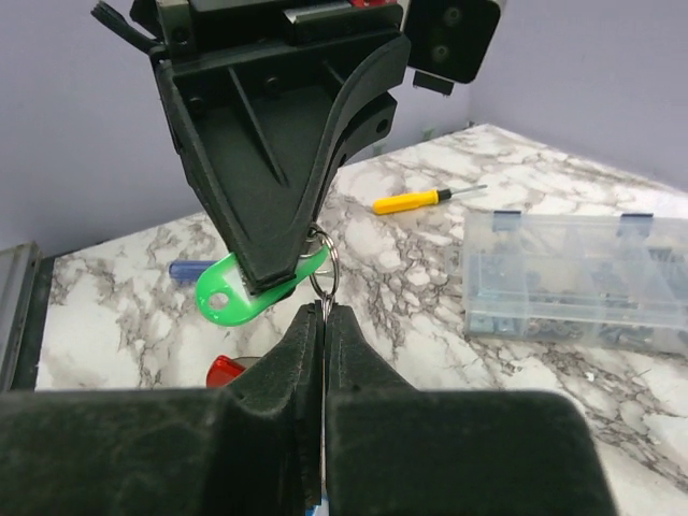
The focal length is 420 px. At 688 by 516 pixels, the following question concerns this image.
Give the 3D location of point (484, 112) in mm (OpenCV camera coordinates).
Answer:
(250, -271, 765)

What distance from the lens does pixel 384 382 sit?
0.260 feet

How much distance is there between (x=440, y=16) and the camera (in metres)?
0.19

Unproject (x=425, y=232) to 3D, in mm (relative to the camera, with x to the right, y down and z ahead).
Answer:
(91, -33, 492)

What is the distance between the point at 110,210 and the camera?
1.964ft

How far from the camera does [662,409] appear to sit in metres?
0.29

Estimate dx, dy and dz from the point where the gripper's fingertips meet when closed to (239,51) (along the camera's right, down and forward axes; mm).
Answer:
(-34, -96, 4)

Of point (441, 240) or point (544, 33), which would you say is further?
point (544, 33)

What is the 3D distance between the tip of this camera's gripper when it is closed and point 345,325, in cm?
3.1

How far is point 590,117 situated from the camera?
589 mm

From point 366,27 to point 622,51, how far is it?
0.51 meters

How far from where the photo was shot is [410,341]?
362mm

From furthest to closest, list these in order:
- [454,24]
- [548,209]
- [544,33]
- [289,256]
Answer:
[544,33] > [548,209] > [454,24] > [289,256]

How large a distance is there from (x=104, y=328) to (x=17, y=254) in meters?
0.26

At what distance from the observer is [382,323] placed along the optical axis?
0.38m

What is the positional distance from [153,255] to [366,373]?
500 millimetres

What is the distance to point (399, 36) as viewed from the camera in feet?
0.57

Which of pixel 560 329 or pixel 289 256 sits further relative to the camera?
pixel 560 329

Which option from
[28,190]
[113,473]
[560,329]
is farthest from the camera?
[28,190]

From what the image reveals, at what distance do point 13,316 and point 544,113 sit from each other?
75.9cm

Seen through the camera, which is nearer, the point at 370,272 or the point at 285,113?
the point at 285,113

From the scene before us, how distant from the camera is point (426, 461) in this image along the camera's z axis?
0.03 m

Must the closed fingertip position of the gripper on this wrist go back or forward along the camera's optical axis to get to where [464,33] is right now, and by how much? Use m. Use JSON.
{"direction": "forward", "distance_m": 0.048}

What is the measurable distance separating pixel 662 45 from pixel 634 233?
26.2cm

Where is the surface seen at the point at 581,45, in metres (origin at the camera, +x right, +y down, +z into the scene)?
(0.316, -0.292, 0.563)

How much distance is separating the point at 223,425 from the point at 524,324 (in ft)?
1.10

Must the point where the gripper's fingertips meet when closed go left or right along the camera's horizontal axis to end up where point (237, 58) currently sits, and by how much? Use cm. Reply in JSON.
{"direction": "left", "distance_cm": 3.3}
